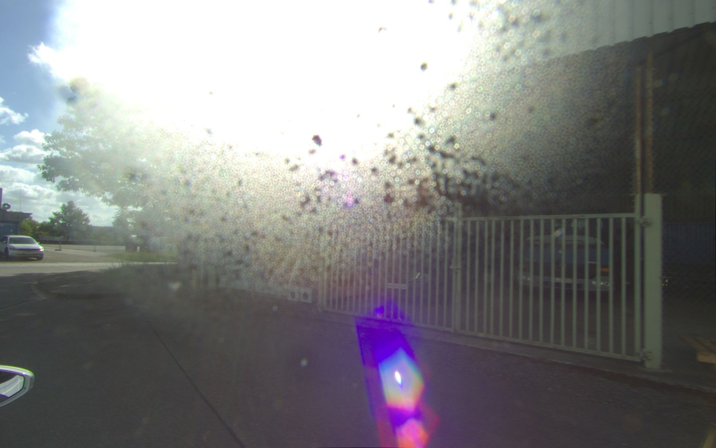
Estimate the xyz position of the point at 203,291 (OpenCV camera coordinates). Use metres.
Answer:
(-4.17, 1.57, 9.86)

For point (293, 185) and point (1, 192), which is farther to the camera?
point (1, 192)

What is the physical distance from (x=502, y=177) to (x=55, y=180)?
68.8 feet

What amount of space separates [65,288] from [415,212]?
54.3ft

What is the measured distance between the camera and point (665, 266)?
4.42 m

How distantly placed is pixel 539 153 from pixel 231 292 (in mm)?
10687

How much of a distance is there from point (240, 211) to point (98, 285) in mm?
4306

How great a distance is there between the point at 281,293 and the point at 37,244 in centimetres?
2632

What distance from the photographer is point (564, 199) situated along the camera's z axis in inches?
683

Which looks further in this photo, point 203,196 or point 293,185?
point 293,185

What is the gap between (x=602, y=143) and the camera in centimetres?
1175

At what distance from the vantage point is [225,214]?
11.2 m

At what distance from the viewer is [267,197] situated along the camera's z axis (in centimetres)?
1265

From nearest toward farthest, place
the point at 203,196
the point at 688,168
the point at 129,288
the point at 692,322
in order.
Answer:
the point at 692,322 → the point at 129,288 → the point at 203,196 → the point at 688,168

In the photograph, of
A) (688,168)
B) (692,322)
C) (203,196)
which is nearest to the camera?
(692,322)

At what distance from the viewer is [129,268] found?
1336cm

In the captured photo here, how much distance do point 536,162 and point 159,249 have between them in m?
35.5

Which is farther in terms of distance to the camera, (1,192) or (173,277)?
(1,192)

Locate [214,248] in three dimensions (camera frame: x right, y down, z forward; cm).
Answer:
(-421, 51, 1070)

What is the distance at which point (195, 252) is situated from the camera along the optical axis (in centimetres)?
1031

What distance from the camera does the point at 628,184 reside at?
51.7 ft

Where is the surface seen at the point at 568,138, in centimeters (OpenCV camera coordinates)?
(667, -281, 1165)

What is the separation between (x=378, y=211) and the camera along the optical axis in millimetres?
18402
